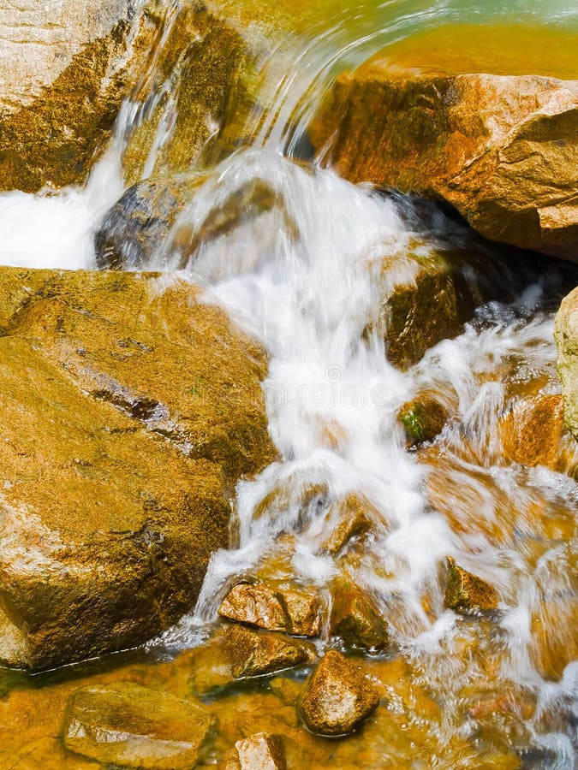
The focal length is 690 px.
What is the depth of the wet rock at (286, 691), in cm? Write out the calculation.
Edge pixels: (269, 682), (300, 693)
Actual size ~ 16.4 cm
Apparent size = sqrt((300 - 269)**2 + (693 - 682)**2) = 33 px
Distance = focal length * actual size / apparent size = 690 * 16.4 / 33 = 342.9 cm
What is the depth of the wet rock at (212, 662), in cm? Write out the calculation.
Edge pixels: (213, 638), (213, 694)
Actual size ~ 28.6 cm
Apparent size = 694 - 638 = 56 px
Distance = focal length * actual size / apparent size = 690 * 28.6 / 56 = 352.4 cm
